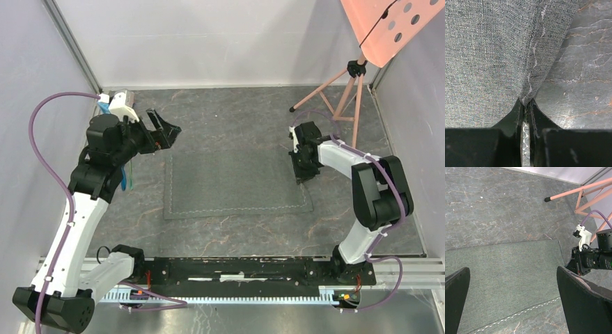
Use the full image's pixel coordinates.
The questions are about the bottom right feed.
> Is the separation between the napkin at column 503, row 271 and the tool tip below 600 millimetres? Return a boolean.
true
